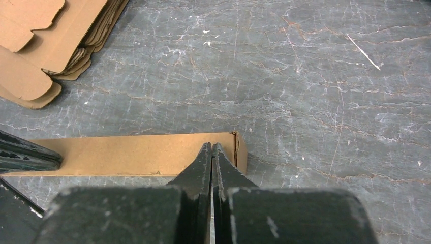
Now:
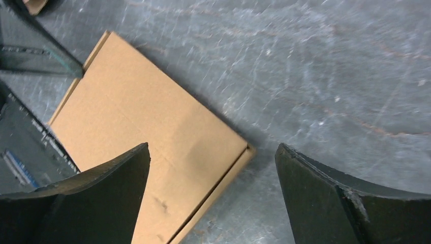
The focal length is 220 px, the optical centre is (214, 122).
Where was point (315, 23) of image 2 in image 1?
[278, 108]
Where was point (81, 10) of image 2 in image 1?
[86, 103]
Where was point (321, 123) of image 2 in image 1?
[297, 176]
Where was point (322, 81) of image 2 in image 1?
[291, 146]
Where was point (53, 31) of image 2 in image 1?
[57, 121]
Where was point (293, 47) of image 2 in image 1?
[267, 125]
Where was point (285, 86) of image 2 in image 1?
[267, 152]
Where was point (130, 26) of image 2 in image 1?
[136, 114]
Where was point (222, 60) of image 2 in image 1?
hidden
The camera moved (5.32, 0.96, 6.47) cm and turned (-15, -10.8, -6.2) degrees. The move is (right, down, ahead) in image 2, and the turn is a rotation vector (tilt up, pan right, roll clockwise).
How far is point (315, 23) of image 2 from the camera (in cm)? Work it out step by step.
In image 1: (278, 108)
Lens distortion: small
With the camera's turn undone = (278, 108) rotated by (15, 10.8, 6.2) degrees = (336, 55)
Disparity in y = 55 - 23 = 32 px
Pixels from centre = 55 - 122 = -67 px
Depth = (focal length * move down - pixels from centre * move ahead) / disparity = (220 * 0.96 - (-67) * 6.47) / 32 = (211.2 - (-433.49)) / 32 = 644.69 / 32 = 20.1 cm
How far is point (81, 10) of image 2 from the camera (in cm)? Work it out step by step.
In image 1: (86, 103)
Lens distortion: small
With the camera's turn undone = (86, 103) rotated by (15, 10.8, 6.2) degrees = (136, 35)
Disparity in x = 136 - 81 = 55 px
Pixels from centre = 136 - 214 = -78 px
Depth = (focal length * move right - pixels from centre * move ahead) / disparity = (220 * 5.32 - (-78) * 6.47) / 55 = (1170.4 - (-504.66)) / 55 = 1675.06 / 55 = 30.5 cm
